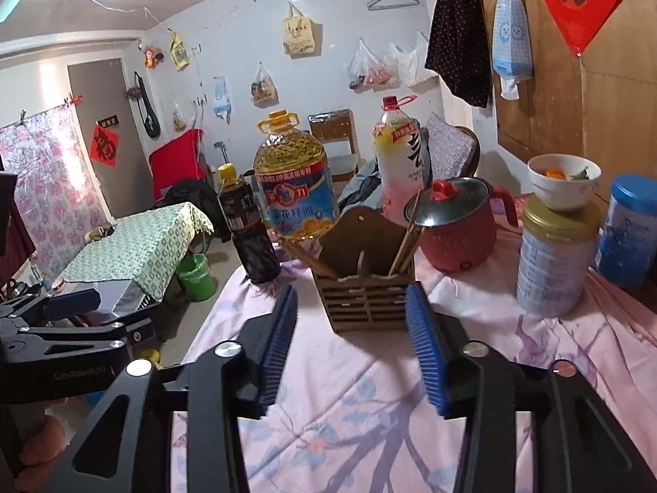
Is pulling the dark sauce bottle located at (x=250, y=237) to the right in the photo a way to move it away from the gold lid located at (x=577, y=226)?
A) yes B) no
B
Which of the gold lid located at (x=577, y=226) or the dark lid located at (x=455, y=199) would come nearer the other if slid rightward in the camera's view?
A) the gold lid B) the dark lid
B
Would the dark sauce bottle located at (x=250, y=237) need a longer hook than the gold lid located at (x=577, y=226) to pull it in to the camera?
A) no B) yes
B
